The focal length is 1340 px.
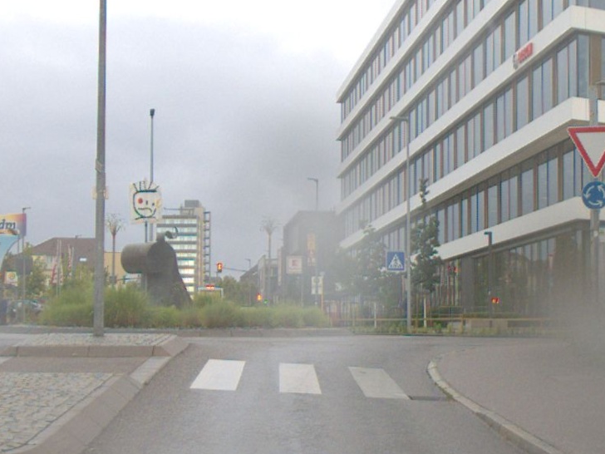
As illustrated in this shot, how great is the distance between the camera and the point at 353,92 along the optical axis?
52.5 meters

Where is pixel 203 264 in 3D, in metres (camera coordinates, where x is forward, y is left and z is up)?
(9.76, 0.72, -0.26)

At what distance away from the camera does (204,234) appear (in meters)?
9.68

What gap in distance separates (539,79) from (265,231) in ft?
81.1

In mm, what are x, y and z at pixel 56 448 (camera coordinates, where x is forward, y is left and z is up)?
(9586, 1766, -1513)

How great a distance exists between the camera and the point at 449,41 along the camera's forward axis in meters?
12.1

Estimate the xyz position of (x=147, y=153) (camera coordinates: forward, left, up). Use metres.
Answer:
(9.68, 1.12, 0.51)

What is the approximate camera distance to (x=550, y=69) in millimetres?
12046

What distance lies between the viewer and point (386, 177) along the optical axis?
52.8m

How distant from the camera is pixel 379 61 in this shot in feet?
172

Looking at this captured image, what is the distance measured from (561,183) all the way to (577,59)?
42.0 inches

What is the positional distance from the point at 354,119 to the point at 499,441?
41.2 metres

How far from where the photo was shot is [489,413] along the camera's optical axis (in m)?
13.5

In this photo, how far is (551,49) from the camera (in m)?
12.0

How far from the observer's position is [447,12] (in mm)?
12273
